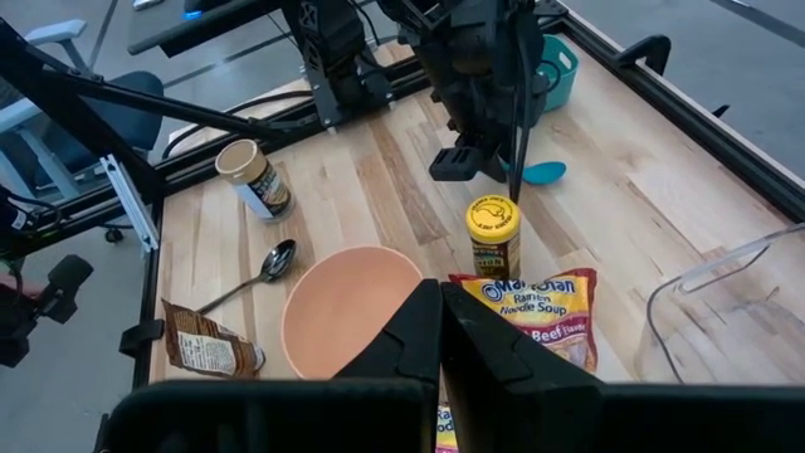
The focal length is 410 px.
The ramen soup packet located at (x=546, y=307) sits 36.1 cm from the camera.
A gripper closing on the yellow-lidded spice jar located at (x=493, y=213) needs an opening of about 4.4 cm.
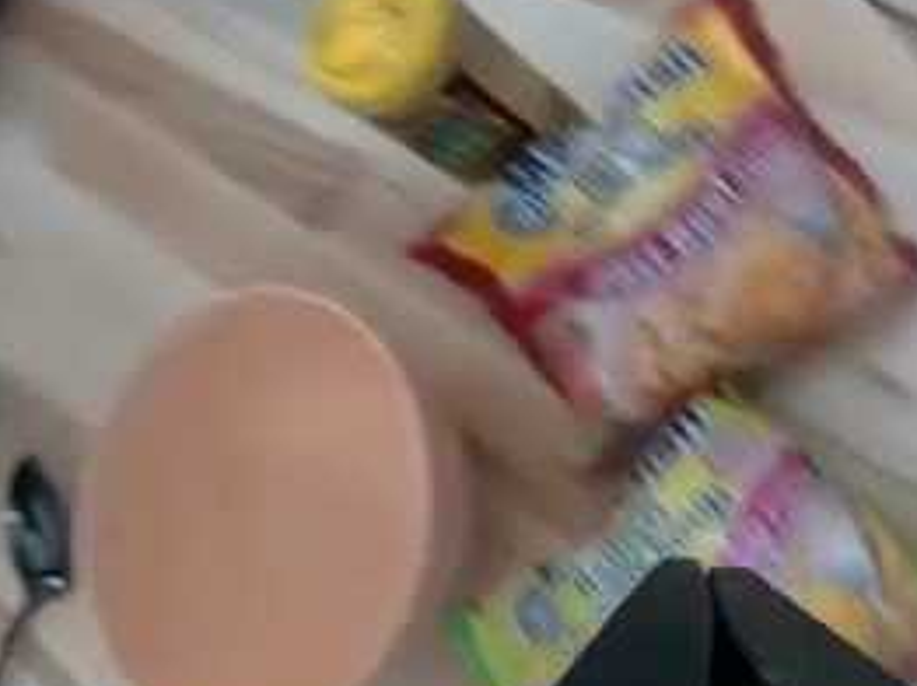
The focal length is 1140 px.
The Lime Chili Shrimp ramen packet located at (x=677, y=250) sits 34.4 cm from the camera.
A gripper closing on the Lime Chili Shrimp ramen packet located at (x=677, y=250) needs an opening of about 11.6 cm.
